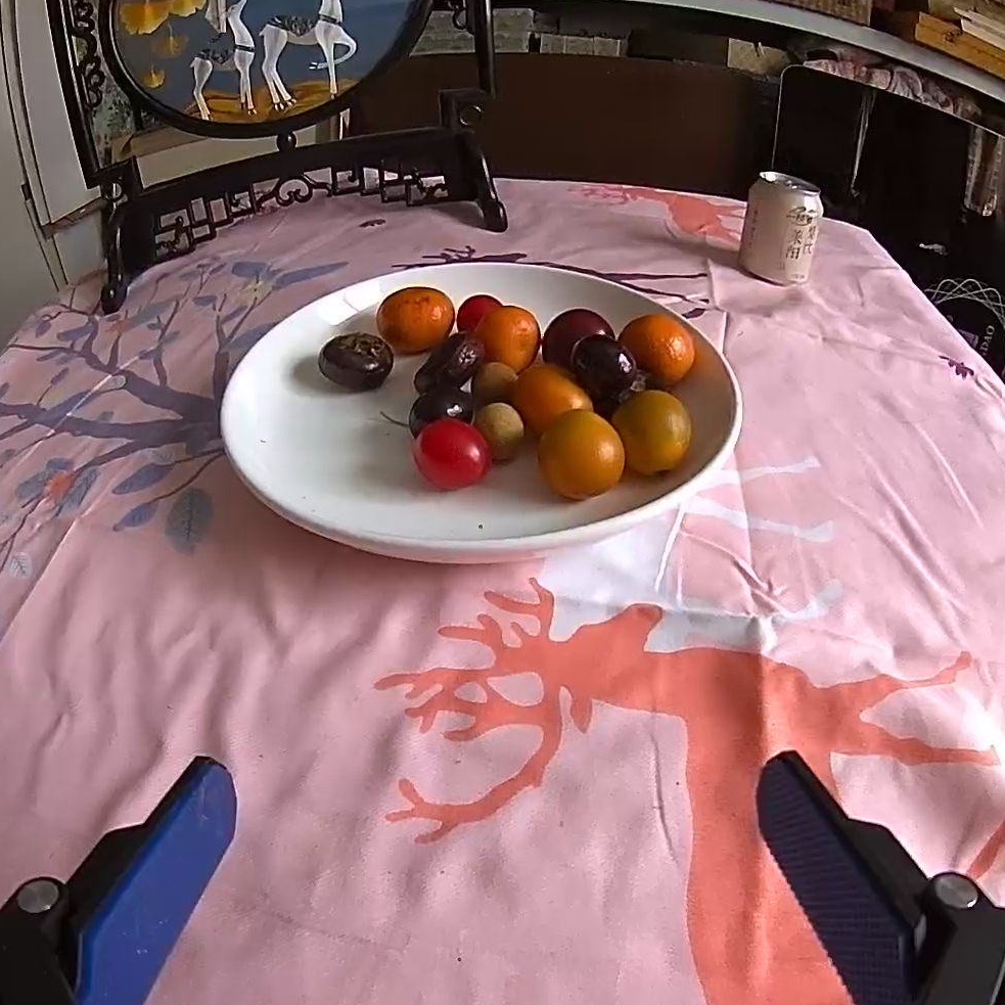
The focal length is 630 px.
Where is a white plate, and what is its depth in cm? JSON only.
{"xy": [313, 447], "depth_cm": 29.8}
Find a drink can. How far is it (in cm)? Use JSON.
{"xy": [784, 207], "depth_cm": 40.3}
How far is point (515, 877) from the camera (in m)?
0.179
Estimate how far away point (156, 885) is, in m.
0.076
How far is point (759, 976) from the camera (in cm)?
15.2
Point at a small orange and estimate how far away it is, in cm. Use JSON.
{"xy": [580, 451], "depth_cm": 25.4}
